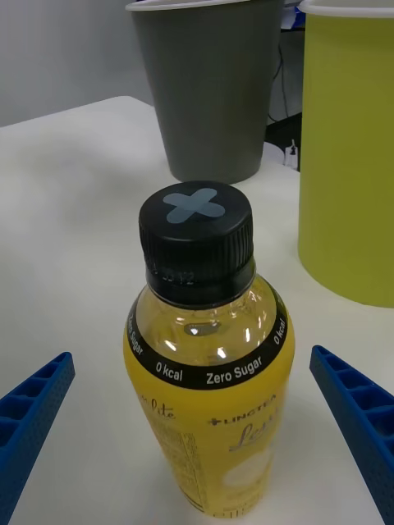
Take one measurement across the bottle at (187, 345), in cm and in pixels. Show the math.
True size: about 5.6 cm
Endpoints: (124, 338), (292, 359)
Size in pixels = sqrt((292 - 124)^2 + (359 - 338)^2) = 169 px
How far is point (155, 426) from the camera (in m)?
0.12
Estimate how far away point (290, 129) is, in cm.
253.1
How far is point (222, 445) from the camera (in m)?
0.11
